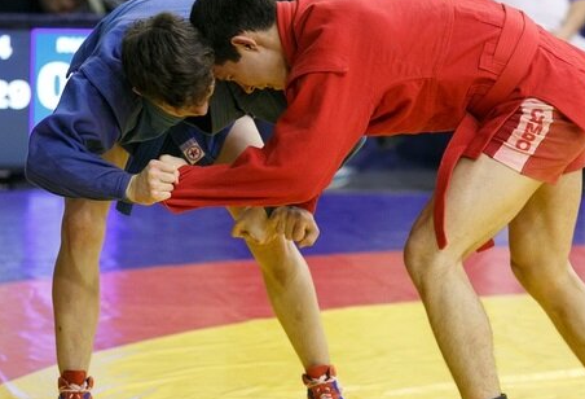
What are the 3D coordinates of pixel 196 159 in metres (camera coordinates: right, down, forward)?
(-0.23, -0.09, 6.87)

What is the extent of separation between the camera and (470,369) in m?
6.01

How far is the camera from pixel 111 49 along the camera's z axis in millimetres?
6442

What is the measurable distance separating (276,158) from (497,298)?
405 centimetres

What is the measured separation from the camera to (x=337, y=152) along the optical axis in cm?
578

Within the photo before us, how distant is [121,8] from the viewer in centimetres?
683

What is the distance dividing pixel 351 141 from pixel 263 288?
423 cm

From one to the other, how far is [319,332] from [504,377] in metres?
0.83

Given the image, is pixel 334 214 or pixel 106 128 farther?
pixel 334 214

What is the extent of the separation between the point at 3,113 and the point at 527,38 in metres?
8.66

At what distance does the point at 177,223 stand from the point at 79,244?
609 cm

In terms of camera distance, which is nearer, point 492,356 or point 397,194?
point 492,356

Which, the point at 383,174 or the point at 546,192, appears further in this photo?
the point at 383,174

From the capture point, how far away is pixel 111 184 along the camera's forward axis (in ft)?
19.8

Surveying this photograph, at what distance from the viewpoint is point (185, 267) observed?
422 inches

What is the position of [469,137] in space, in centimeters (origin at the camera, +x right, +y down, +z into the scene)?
(38, -13, 615)

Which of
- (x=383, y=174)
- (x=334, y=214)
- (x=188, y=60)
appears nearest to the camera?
(x=188, y=60)

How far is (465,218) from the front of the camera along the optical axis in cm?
601

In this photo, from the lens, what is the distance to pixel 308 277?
712cm

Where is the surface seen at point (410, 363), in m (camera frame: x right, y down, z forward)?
(0.33, 0.46, 8.10)

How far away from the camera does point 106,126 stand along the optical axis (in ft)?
20.7

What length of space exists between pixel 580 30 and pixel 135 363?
886 cm

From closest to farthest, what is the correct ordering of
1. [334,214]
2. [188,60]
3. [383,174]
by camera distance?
[188,60]
[334,214]
[383,174]
